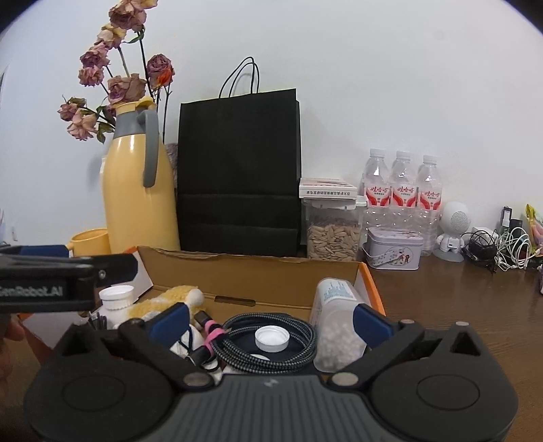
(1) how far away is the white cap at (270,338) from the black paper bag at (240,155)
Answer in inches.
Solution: 14.2
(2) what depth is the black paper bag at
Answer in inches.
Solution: 18.1
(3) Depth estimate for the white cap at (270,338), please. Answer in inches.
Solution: 8.1
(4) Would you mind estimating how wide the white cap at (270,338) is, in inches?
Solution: 1.1
